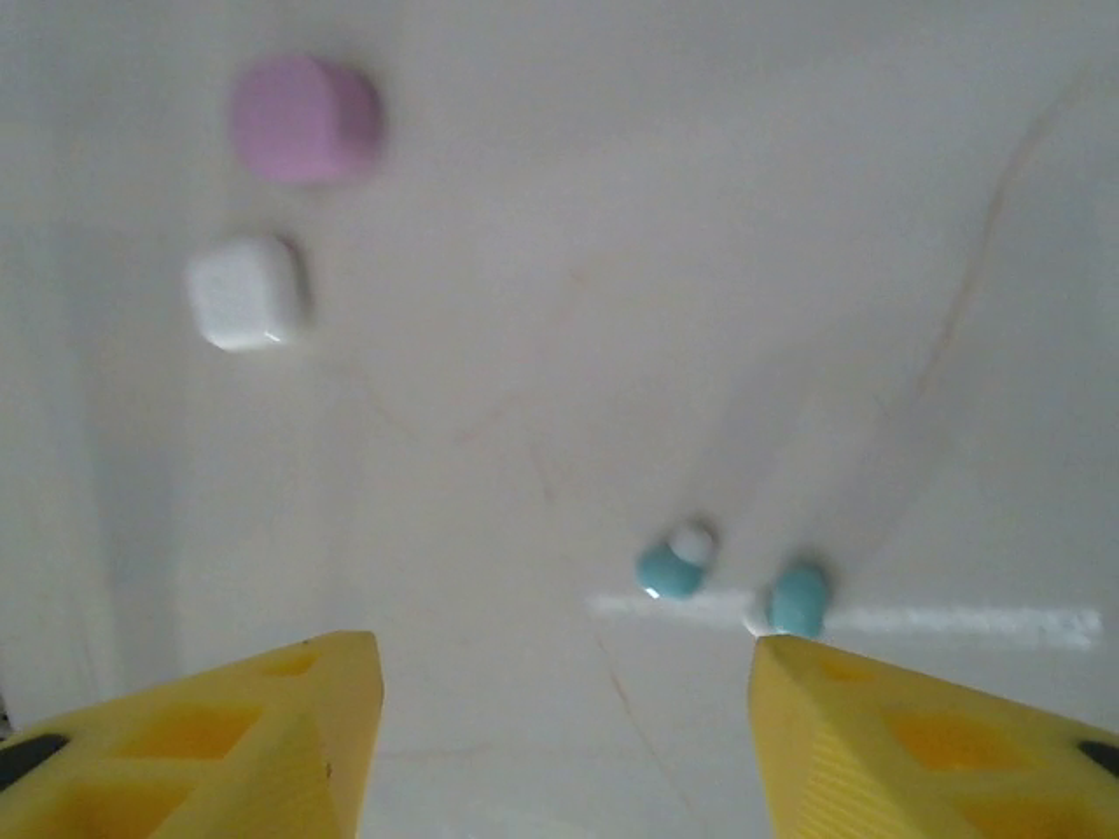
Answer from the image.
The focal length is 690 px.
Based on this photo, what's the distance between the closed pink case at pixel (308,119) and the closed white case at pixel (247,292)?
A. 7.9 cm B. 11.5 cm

A.

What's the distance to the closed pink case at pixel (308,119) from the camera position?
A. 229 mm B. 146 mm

A.

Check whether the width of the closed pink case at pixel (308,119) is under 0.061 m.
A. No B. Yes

B.

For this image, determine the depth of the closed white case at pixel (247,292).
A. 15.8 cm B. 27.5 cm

B.

